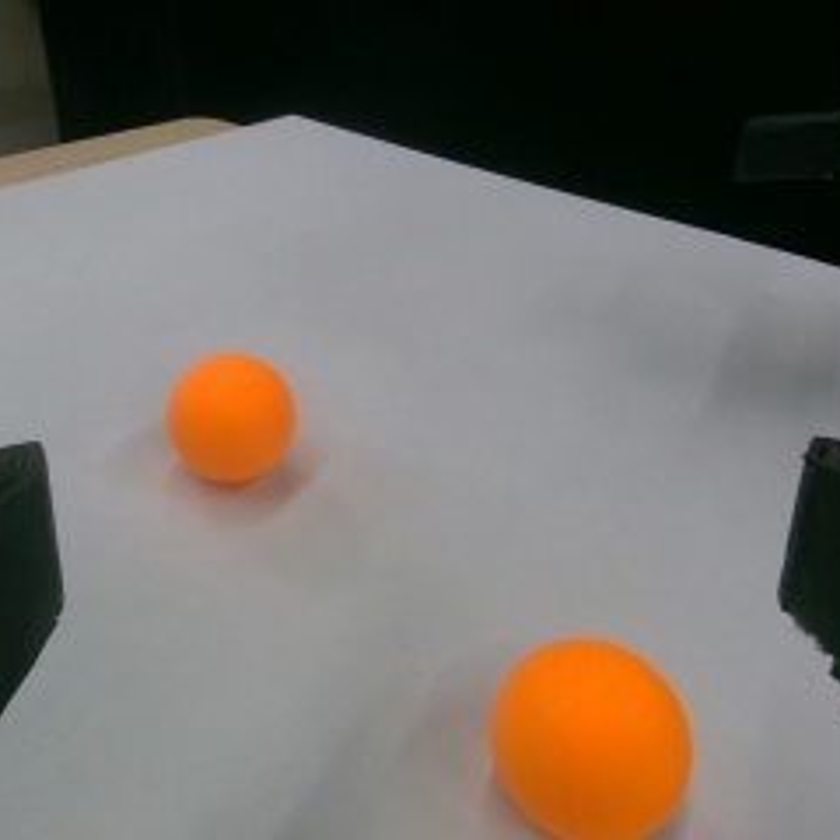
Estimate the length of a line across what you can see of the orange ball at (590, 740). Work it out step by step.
Physical size ≈ 3.9 cm
Opposite edges: (491, 740), (691, 740)
Size in the image = 691 - 491 = 200 px
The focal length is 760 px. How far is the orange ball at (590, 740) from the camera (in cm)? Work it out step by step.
Depth = focal length × physical size / size in the image = 760 × 3.9 / 200 = 14.8 cm
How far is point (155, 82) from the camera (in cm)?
135.9
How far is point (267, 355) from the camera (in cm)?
31.3
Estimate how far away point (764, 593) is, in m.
0.229
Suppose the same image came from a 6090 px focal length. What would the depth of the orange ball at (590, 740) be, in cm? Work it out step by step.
Depth = focal length × physical size / size in the image = 6090 × 3.9 / 200 = 118.8 cm
